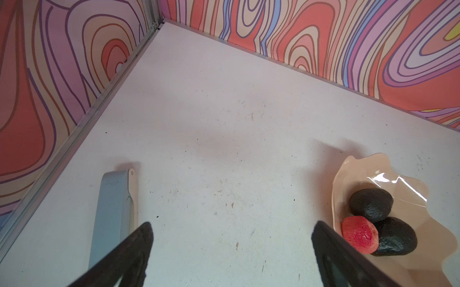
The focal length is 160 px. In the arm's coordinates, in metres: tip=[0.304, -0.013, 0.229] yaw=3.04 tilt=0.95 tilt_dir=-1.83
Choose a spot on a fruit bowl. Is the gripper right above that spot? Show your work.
Fruit bowl: pixel (414, 269)
Where the gripper would land: (203, 230)
Error right in the image ~ 0.396 m
Error up in the image ~ -0.067 m
Image right, in the arm's axes = (cos(yaw), sin(yaw)) = (cos(3.04), sin(3.04)) = (-0.995, 0.101)
Image up, in the arm's axes = (-sin(yaw), cos(yaw)) = (-0.101, -0.995)
Move = error right * image right + error up * image up = 0.396 * (-0.995, 0.101) + (-0.067) * (-0.101, -0.995) = (-0.387, 0.107) m
Target = tip + move = (0.304, -0.013) + (-0.387, 0.107) = (-0.083, 0.094) m
Length of the move = sqrt((-0.387)**2 + 0.107**2) = 0.402 m
Lined up (within 0.02 m)? 0.402 >= 0.02, so no
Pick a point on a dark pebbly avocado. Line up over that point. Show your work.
Dark pebbly avocado: pixel (371, 201)
Where the gripper would land: (203, 230)
Error right in the image ~ 0.319 m
Error up in the image ~ 0.043 m
Image right, in the arm's axes = (cos(yaw), sin(yaw)) = (cos(3.04), sin(3.04)) = (-0.995, 0.101)
Image up, in the arm's axes = (-sin(yaw), cos(yaw)) = (-0.101, -0.995)
Move = error right * image right + error up * image up = 0.319 * (-0.995, 0.101) + 0.043 * (-0.101, -0.995) = (-0.322, -0.011) m
Target = tip + move = (0.304, -0.013) + (-0.322, -0.011) = (-0.018, -0.024) m
Length of the move = sqrt((-0.322)**2 + (-0.011)**2) = 0.322 m
Lined up before moving (within 0.02 m)? 0.322 >= 0.02, so no
